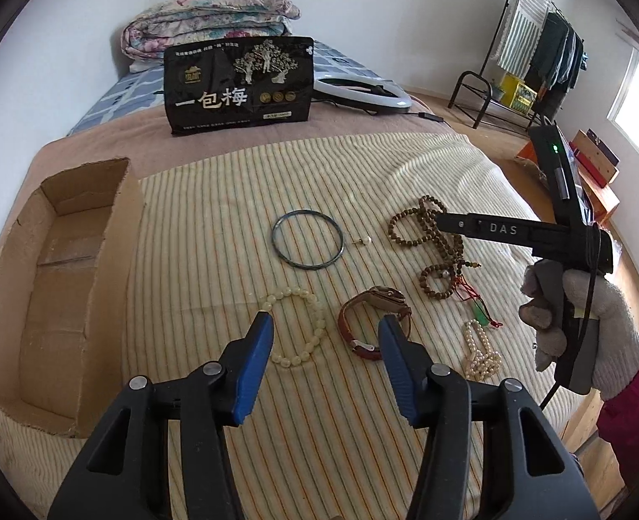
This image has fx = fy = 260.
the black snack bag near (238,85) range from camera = 31.6 centimeters
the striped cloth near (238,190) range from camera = 27.5 centimeters
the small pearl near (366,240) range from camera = 25.4 centimeters
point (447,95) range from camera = 173.0 centimeters
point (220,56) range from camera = 27.5 centimeters
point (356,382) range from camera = 18.1 centimeters
